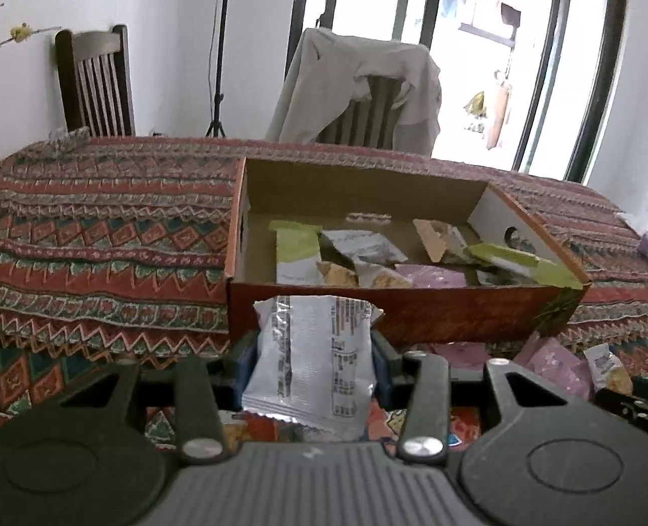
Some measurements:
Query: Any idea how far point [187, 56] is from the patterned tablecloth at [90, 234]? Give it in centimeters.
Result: around 163.8 cm
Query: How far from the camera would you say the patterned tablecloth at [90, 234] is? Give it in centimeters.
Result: around 36.6 cm
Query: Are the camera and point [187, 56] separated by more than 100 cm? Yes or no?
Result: yes
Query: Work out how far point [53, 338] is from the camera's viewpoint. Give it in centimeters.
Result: around 24.4 cm
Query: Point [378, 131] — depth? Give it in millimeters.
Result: around 1246 mm
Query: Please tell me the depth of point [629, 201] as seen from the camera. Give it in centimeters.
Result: around 222.4 cm
